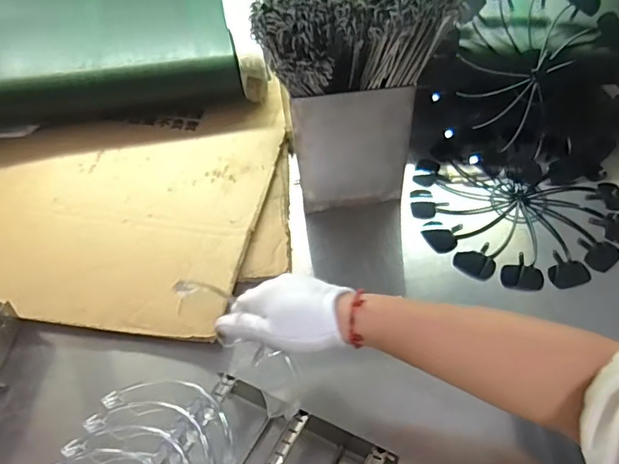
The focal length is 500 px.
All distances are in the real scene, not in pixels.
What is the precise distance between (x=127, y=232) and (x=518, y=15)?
0.662 m

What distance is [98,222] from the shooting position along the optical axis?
0.728 meters

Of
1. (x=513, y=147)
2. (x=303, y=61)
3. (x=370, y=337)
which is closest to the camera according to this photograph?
(x=370, y=337)

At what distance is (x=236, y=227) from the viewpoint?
2.307ft

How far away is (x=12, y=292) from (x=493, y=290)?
593mm

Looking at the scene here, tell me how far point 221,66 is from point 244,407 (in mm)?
508

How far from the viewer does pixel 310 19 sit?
502 millimetres

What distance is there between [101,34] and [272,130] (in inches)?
11.10

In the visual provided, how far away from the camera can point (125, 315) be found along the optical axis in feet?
2.088

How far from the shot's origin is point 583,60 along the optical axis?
79.1cm

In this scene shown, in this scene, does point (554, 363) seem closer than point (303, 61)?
Yes

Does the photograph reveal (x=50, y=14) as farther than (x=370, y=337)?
Yes

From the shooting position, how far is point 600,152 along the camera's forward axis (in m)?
0.797

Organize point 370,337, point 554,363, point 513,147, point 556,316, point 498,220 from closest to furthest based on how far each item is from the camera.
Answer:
point 554,363 → point 370,337 → point 556,316 → point 498,220 → point 513,147

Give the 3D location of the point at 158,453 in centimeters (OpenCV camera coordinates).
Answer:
(-13.7, 20.8, 47.1)

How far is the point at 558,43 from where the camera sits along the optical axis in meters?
0.749

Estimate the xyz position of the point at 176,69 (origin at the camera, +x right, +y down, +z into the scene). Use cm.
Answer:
(-18.7, -23.5, 80.8)

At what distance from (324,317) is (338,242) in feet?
1.106

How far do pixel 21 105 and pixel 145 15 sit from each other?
0.740ft

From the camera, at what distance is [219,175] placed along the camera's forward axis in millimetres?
773

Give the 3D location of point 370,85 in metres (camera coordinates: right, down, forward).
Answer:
(0.075, -0.167, 0.589)

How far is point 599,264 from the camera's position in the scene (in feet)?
2.076
